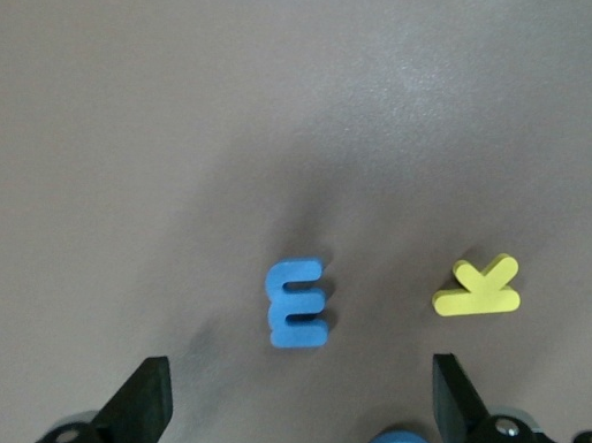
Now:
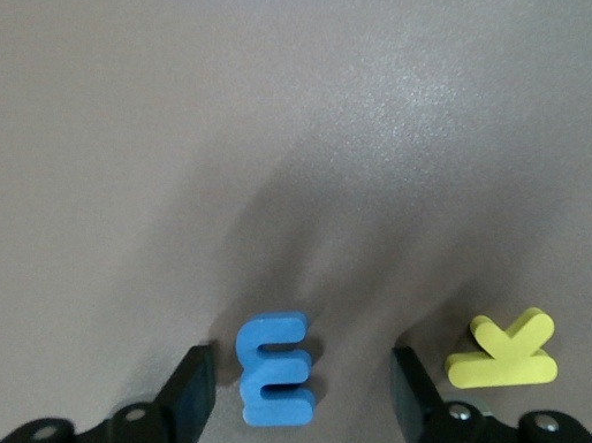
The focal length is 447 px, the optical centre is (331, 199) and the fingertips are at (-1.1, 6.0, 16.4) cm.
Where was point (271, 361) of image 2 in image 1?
[294, 295]
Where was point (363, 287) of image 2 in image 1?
[368, 237]
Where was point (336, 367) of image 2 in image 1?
[346, 301]
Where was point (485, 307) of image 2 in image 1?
[465, 253]
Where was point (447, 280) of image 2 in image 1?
[435, 232]
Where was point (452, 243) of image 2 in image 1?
[439, 202]
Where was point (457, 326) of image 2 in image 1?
[443, 267]
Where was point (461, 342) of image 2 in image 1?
[445, 280]
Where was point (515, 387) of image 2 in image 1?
[486, 314]
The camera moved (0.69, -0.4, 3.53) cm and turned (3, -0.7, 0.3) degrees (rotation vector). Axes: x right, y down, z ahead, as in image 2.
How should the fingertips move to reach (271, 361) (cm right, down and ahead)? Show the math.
Match in image 1: (294, 295)
Lens distortion: small
Without the rotation = (294, 295) rotated by (-3, 0.7, -0.3) degrees = (300, 320)
Disparity in y = 320 - 361 = -41 px
Pixels from centre = 320 - 199 = 121 px
Depth = (focal length · move down - pixels from centre · move ahead) / disparity = (447 · (-0.4) - 121 · 3.53) / (-41) = (-178.8 - 427.13) / (-41) = -605.93 / (-41) = 14.8 cm
Right of the camera = (x - centre x) · depth / focal length = (271 - 331) · 14.8 / 447 = -2.0 cm
Down from the camera = (y - centre y) · depth / focal length = (361 - 199) · 14.8 / 447 = 5.4 cm
Offset = (right, down, depth) - fingertips = (-2.0, 5.4, 14.8) - (-1.1, 6.0, 16.4) = (-0.9, -0.6, -1.6) cm
Is that point where the fingertips would close? yes
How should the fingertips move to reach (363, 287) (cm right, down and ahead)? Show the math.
Match in image 1: (368, 237)
Lens distortion: small
Without the rotation = (368, 237) rotated by (-3, 0.7, -0.3) degrees = (374, 261)
Disparity in y = 261 - 287 = -26 px
Pixels from centre = 261 - 199 = 62 px
Depth = (focal length · move down - pixels from centre · move ahead) / disparity = (447 · (-0.4) - 62 · 3.53) / (-26) = (-178.8 - 218.86) / (-26) = -397.66 / (-26) = 15.3 cm
Right of the camera = (x - centre x) · depth / focal length = (363 - 331) · 15.3 / 447 = 1.1 cm
Down from the camera = (y - centre y) · depth / focal length = (287 - 199) · 15.3 / 447 = 3.0 cm
Offset = (right, down, depth) - fingertips = (1.1, 3.0, 15.3) - (-1.1, 6.0, 16.4) = (2.2, -3.0, -1.1) cm
Is that point where the fingertips would close? no
